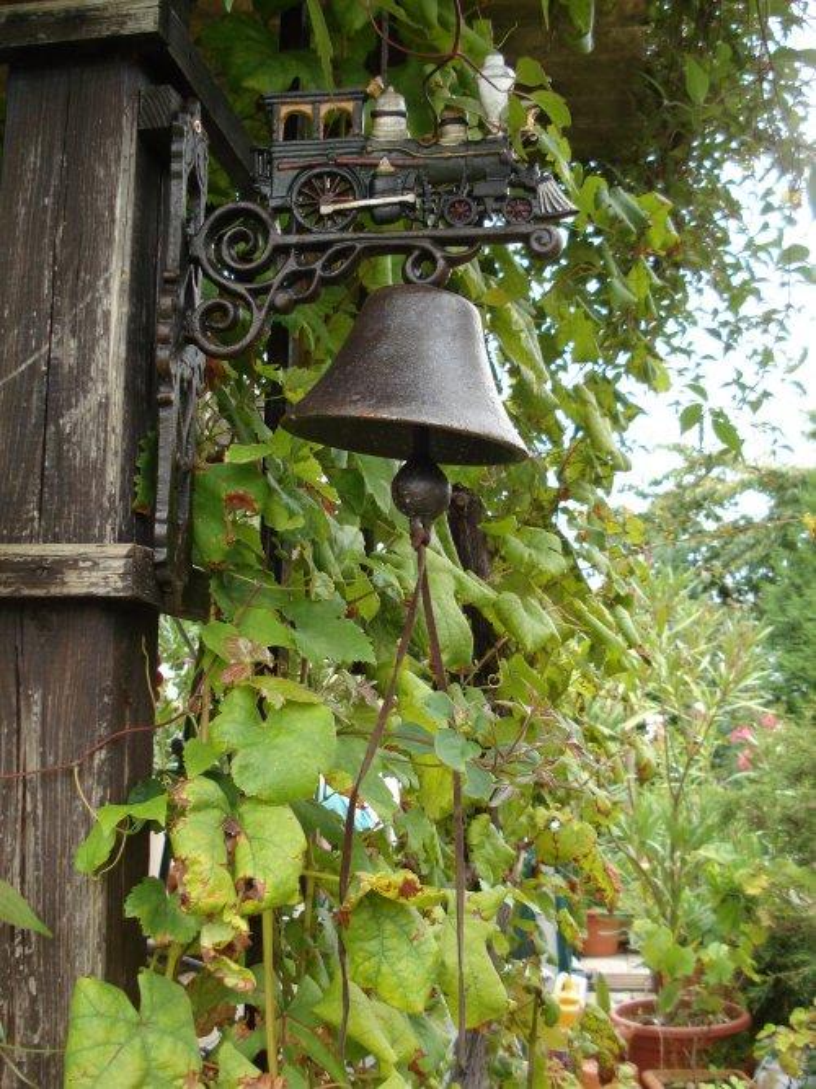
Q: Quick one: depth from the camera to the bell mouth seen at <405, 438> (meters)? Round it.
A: 1.08 m.
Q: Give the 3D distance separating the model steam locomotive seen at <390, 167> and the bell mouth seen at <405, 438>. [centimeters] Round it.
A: 16 cm.
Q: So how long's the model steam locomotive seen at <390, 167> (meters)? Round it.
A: 0.16 m.
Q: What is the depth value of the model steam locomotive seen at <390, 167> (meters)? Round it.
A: 0.99 m.
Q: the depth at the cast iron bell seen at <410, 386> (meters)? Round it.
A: 0.95 m.
